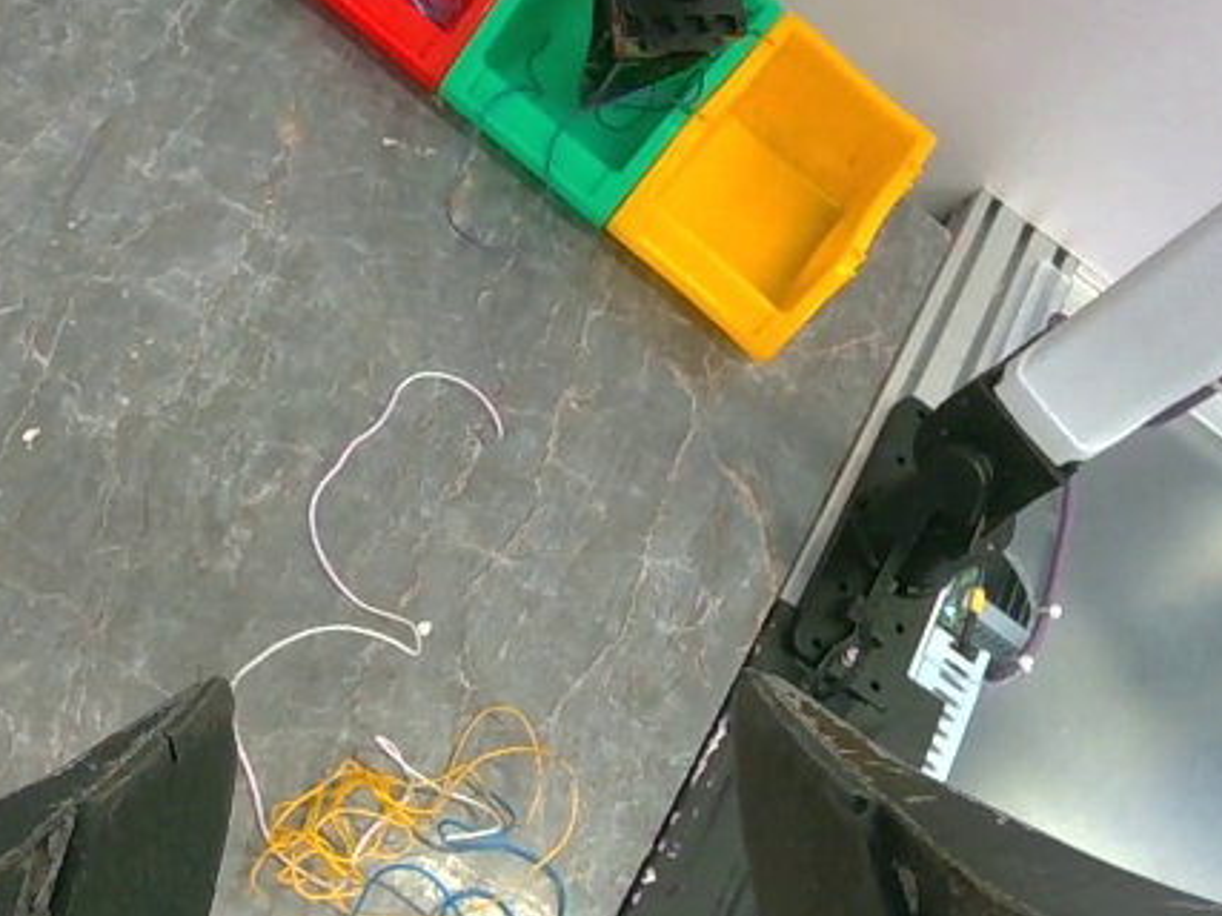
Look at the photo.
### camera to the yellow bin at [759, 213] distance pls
Roughly 71.1 centimetres.

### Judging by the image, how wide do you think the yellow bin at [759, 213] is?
Roughly 12.3 centimetres.

